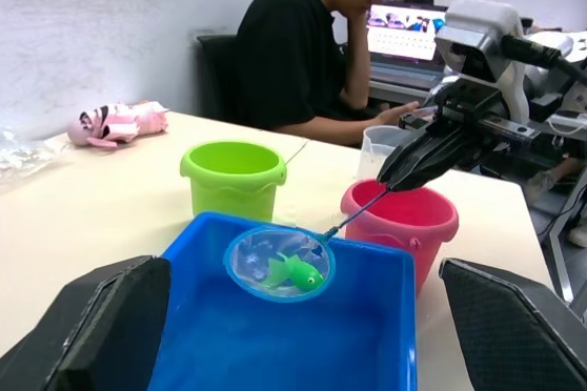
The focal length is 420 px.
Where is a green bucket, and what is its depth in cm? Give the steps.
Position in the image: (236, 177)
Edge pixels: (181, 175), (282, 183)
Apparent span = √((282 − 181)² + (183 − 175)²) = 101 px
Real span ≈ 10.6 cm
Depth = focal length × real span / apparent span = 420 × 10.6 / 101 = 44.1 cm
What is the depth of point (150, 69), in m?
0.87
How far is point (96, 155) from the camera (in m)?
0.67
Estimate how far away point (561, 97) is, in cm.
32.1
